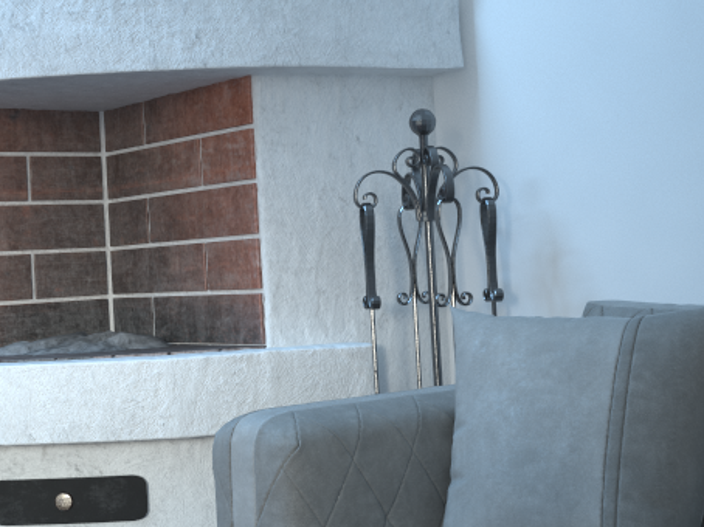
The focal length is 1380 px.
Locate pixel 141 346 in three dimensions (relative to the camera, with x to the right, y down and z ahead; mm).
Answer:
(-577, 227, 3767)

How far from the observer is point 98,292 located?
4128mm

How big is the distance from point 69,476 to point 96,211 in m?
0.93

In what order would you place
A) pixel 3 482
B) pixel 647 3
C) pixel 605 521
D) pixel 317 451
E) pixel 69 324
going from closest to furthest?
pixel 605 521 → pixel 317 451 → pixel 647 3 → pixel 3 482 → pixel 69 324

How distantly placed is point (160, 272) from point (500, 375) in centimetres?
176

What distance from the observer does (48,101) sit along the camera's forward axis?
386 cm

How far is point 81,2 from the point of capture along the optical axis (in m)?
3.39

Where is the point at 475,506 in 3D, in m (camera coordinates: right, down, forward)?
(0.20, 0.40, 2.31)

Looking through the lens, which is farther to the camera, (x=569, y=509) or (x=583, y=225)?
(x=583, y=225)

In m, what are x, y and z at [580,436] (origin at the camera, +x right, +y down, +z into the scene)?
(0.37, 0.28, 2.25)

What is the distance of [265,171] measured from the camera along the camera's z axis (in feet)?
11.7

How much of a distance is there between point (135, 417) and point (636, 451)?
1.54 m

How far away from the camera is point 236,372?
3.43 m

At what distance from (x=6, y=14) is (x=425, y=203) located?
115 centimetres

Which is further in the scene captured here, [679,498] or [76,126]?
[76,126]

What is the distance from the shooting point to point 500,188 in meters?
3.67

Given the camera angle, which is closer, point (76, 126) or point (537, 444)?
point (537, 444)

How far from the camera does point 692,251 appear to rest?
10.5 feet

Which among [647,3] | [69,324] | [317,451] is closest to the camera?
[317,451]

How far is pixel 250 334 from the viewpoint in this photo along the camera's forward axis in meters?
3.61

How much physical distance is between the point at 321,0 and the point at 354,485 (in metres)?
1.56

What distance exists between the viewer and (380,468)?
7.86ft

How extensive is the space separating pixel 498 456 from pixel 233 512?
1.54ft
